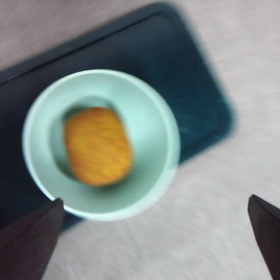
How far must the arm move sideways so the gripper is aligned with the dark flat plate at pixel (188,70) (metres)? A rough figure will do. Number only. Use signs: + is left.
-0.03

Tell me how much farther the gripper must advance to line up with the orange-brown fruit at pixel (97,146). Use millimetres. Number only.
105

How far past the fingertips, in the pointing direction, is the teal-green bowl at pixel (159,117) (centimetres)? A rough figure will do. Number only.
12

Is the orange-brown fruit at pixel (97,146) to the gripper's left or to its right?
left

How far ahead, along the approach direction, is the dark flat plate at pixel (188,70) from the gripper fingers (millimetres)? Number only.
192

